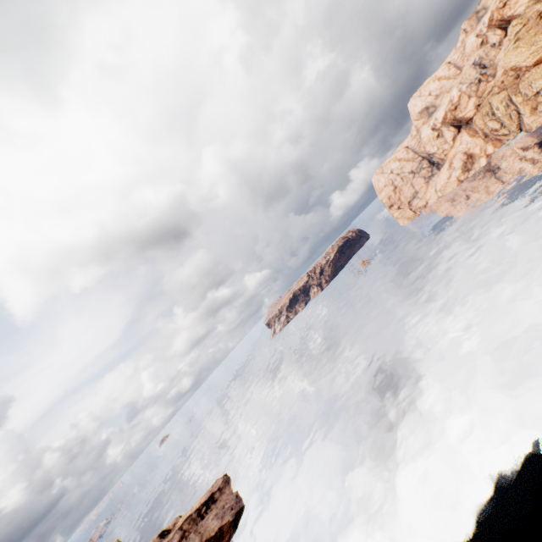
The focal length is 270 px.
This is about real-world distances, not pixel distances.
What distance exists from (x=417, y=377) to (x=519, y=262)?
1002 inches

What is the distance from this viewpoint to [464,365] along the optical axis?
38.1m

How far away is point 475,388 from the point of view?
34000 mm

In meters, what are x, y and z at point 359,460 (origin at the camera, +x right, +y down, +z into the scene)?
(13.26, 28.35, 40.59)

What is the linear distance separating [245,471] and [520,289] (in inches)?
2801

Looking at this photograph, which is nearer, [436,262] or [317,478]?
[317,478]

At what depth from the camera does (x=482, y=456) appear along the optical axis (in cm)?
2753

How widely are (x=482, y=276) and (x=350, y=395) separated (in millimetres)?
34140

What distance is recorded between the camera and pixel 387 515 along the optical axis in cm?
3089

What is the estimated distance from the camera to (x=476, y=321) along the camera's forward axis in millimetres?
42719

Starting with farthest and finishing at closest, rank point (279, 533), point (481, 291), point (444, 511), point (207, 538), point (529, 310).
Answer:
point (207, 538) → point (481, 291) → point (279, 533) → point (529, 310) → point (444, 511)

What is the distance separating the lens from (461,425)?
31781mm

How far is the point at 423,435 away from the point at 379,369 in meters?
19.6

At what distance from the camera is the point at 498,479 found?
82.1 ft

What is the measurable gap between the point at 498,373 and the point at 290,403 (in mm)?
56390

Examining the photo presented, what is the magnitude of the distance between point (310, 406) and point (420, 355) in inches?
1238

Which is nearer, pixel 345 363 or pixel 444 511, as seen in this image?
pixel 444 511

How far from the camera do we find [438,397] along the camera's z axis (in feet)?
123

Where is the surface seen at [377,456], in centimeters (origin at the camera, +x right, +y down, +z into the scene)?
(1510, 2629, 3850)

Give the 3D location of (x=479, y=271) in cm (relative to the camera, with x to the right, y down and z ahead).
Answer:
(4010, 8, 5206)

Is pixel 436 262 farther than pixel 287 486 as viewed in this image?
Yes

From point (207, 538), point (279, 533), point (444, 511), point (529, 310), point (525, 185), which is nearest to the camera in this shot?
point (444, 511)

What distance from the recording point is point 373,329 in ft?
234
